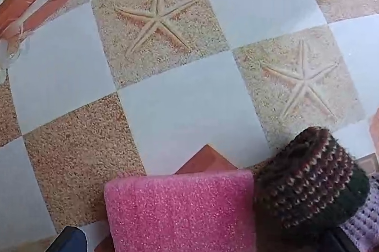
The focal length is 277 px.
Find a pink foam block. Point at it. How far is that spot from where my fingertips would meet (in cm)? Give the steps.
Where the fingertips would meet: at (201, 222), depth ≈ 13.1 cm
Pink foam block: at (182, 219), depth ≈ 12.1 cm
Ahead = object depth - fingertip depth = 12.1 - 13.1 = -1.0 cm
Right of the fingertips ≈ -0.8 cm
Down from the fingertips ≈ -0.4 cm
Total distance = sqrt(ahead^2 + right^2 + down^2) = sqrt((-1.0)^2 + (-0.8)^2 + (-0.4)^2) = 1.3 cm
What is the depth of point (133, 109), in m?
0.143
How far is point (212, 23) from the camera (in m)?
0.143
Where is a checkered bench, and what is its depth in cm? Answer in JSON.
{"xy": [164, 96], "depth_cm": 14.3}
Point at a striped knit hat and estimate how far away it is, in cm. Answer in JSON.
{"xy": [312, 188], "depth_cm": 9.7}
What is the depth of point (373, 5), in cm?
14.5
